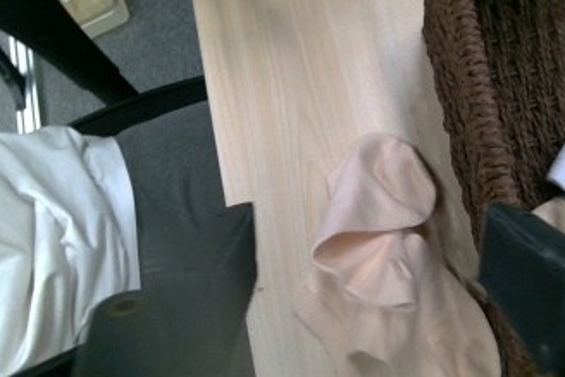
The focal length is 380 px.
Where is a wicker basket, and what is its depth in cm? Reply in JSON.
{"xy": [524, 54], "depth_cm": 24.9}
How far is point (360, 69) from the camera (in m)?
0.277
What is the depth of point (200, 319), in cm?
6.7
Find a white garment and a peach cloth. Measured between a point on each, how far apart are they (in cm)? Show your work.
White garment: pixel (52, 210), depth ≈ 29.8 cm
Peach cloth: pixel (384, 305), depth ≈ 21.0 cm
Difference across the image ≈ 26.0 cm
Depth difference = 29.8 - 21.0 = 8.8 cm
Distance = sqrt(difference across the image^2 + depth difference^2) = sqrt(26.0^2 + 8.8^2) = 27.4 cm
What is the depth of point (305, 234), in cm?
26.5
